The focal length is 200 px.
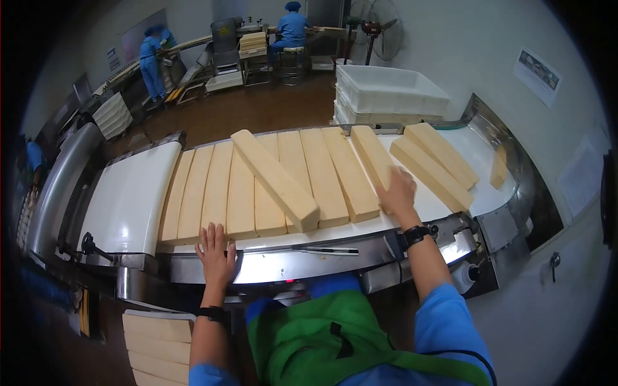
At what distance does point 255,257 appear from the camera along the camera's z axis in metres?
0.472

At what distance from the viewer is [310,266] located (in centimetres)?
46.2

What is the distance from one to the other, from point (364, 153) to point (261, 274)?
48.7 centimetres

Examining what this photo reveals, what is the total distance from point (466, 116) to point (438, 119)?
0.714 ft

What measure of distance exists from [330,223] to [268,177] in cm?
19.2

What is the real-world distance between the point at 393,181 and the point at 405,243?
0.566 ft

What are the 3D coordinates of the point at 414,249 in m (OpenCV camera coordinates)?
(0.217, 0.109, 0.386)

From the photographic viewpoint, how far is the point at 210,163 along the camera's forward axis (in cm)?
58.6

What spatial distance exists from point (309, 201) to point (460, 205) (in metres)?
0.503

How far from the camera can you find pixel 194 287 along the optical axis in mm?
566

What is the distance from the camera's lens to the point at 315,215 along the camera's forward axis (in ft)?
1.398

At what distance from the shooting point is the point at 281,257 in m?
0.471

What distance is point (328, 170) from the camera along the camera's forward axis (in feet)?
1.872

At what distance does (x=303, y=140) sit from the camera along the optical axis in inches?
25.56

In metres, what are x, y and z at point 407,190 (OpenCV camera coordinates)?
(0.235, -0.023, 0.470)

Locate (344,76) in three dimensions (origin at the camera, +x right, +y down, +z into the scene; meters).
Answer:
(0.163, -0.691, 0.950)

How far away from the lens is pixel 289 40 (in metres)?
2.328

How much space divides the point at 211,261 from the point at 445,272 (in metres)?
0.528
